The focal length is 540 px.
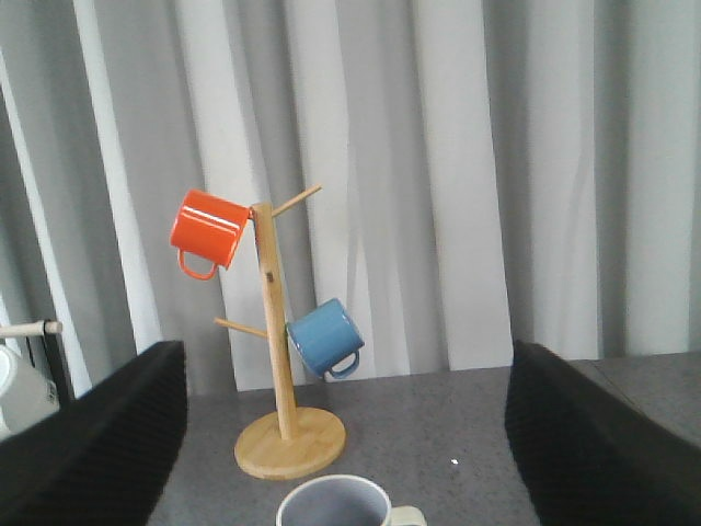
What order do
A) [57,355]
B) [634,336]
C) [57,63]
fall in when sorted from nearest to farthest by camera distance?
[57,355]
[57,63]
[634,336]

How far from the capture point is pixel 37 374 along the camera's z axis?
618 mm

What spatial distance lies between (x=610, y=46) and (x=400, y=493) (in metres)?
0.601

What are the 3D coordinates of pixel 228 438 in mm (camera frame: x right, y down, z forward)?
(-148, 235, 677)

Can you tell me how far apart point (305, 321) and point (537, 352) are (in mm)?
521

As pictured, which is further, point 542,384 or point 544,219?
point 544,219

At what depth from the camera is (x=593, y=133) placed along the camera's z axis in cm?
70.4

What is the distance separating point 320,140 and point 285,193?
0.309 ft

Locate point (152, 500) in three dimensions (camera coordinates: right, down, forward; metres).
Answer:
(-0.035, 0.045, 0.099)

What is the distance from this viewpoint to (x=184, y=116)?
0.721m

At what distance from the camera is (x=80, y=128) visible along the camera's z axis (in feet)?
2.449

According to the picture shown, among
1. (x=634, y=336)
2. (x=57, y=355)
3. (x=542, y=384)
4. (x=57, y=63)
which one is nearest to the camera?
(x=542, y=384)

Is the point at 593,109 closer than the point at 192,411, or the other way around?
the point at 593,109

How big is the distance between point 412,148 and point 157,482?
2.199ft

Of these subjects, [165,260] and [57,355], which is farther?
[165,260]

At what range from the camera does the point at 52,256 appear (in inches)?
29.75

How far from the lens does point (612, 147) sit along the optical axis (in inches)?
28.86

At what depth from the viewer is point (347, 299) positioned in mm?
779

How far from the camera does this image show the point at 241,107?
0.703 meters

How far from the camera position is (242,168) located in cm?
72.3

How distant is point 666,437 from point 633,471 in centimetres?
1.2

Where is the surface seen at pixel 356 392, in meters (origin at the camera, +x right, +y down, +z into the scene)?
(0.013, 0.200, 0.757)

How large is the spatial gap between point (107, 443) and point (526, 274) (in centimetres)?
75.4
